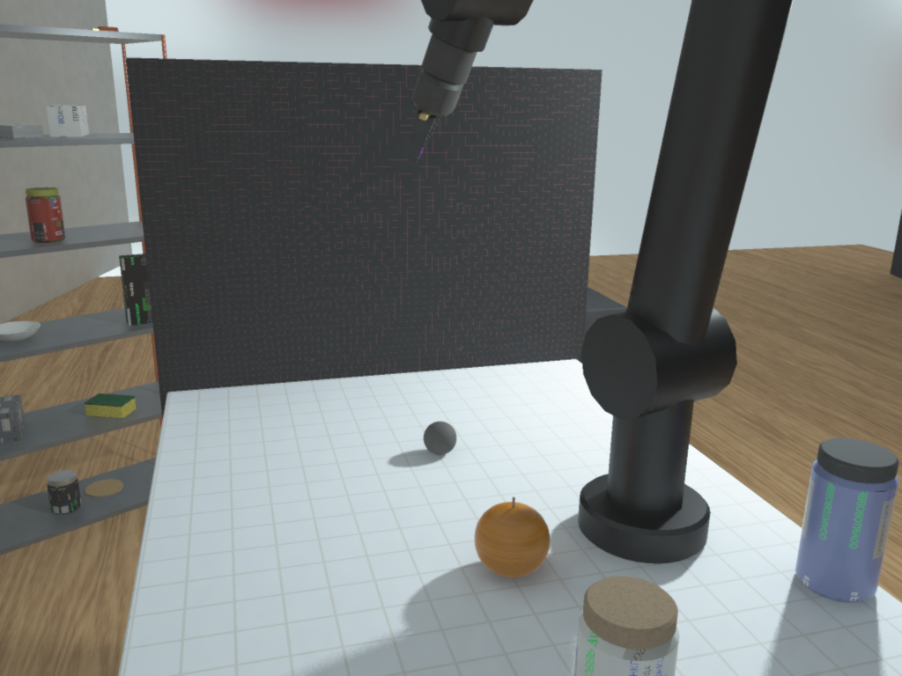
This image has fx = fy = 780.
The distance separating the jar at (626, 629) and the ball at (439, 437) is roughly 0.45 meters.
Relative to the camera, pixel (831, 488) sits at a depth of 0.65 meters.
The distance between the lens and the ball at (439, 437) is 0.91 meters.
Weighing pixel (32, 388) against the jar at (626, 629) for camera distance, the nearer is the jar at (626, 629).
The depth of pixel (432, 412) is 1.06 meters.
